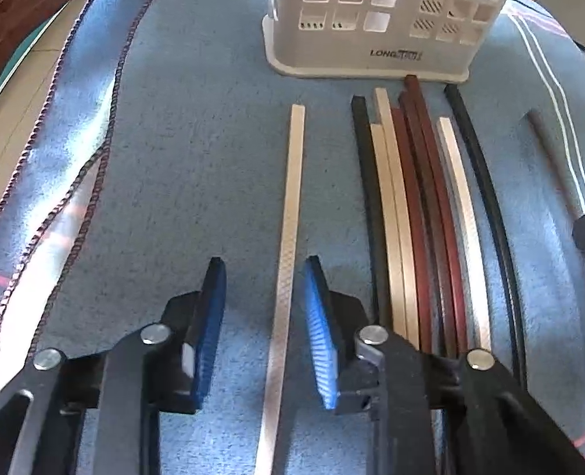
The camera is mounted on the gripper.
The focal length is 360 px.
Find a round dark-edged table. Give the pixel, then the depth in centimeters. I don't see a round dark-edged table.
How long would a straight line from the surface at x=306, y=187 to the surface at x=367, y=177 be? Answer in a sentence. It's about 2.9 cm.
is the pale textured chopstick at x=290, y=212 further away than 9 cm from cam yes
distance from camera to the surface at x=346, y=355? Tell me briefly. Estimated at 8.0 cm.
In this picture, how far from the camera is the blue cloth at x=173, y=166? Tell me briefly. Estimated at 14.6 cm.
